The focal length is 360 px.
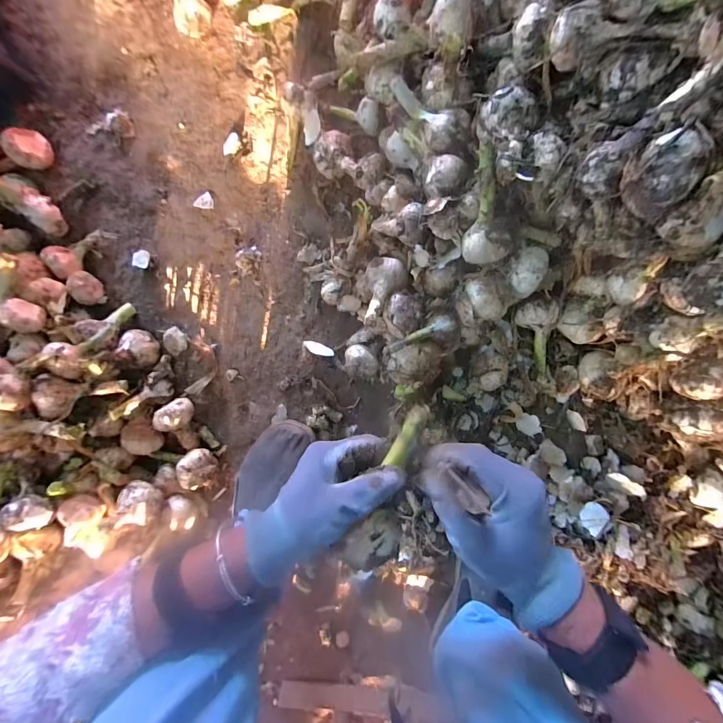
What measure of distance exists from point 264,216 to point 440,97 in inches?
10.56

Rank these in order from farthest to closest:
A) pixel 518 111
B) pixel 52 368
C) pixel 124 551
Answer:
pixel 124 551, pixel 52 368, pixel 518 111

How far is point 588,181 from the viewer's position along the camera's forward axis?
1.012 feet

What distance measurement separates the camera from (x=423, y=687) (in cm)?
49.7

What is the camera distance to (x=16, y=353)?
1.483ft

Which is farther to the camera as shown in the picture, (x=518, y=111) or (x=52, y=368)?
(x=52, y=368)

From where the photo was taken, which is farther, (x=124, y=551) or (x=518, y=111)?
(x=124, y=551)

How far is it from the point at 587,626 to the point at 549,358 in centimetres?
30.3

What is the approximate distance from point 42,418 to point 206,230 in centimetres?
32.1

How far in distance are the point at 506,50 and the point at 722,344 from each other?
360mm

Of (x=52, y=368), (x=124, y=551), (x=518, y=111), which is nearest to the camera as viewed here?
(x=518, y=111)

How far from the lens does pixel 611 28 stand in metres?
0.279

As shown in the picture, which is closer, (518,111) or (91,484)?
(518,111)

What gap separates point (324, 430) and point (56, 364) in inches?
13.43

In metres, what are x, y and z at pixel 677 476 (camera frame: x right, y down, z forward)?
(0.385, 0.140, 0.433)

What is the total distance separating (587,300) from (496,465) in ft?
0.917

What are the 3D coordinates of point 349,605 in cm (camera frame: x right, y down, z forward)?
(-1.8, 36.4, 52.9)

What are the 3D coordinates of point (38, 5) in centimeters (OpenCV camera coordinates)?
(-47.5, -52.4, 52.3)

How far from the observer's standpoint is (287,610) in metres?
0.543

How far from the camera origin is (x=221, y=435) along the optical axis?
1.738 feet

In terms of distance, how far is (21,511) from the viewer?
0.398 meters

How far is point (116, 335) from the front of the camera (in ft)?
1.629

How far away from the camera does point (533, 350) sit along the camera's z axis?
0.455 m
